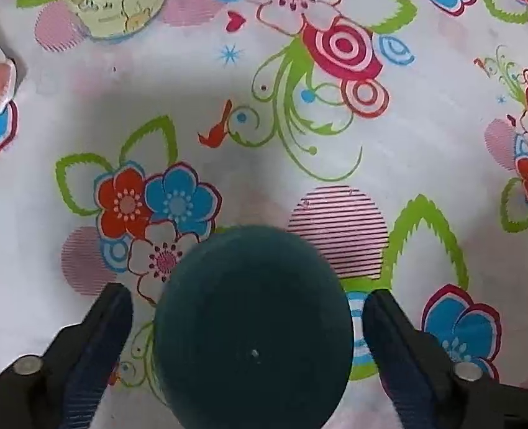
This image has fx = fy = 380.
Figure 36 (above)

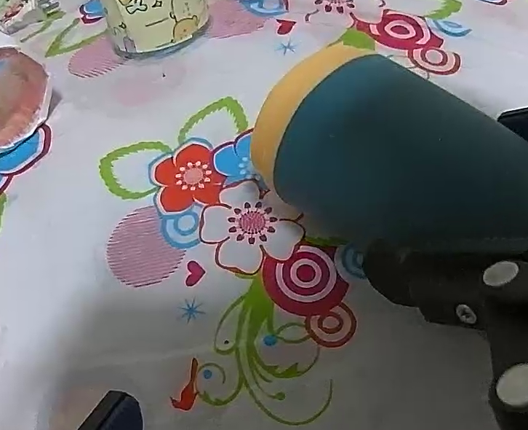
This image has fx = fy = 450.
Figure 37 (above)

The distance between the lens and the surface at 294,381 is 136 millimeters.
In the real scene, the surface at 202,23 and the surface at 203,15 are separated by 6 millimeters, point to point.
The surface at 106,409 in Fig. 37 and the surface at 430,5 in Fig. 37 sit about 313 millimeters from each other.
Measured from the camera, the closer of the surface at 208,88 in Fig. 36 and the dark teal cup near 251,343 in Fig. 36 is the dark teal cup near 251,343 in Fig. 36.
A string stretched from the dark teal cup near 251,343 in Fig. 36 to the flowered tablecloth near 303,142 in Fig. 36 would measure 145 millimeters.
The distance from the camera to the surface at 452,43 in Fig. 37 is 248 millimeters.
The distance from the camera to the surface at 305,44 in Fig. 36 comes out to 223 millimeters.
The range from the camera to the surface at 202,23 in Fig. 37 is 264 millimeters.
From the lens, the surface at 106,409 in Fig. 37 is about 96 millimeters away.
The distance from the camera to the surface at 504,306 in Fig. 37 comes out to 68 millimeters.
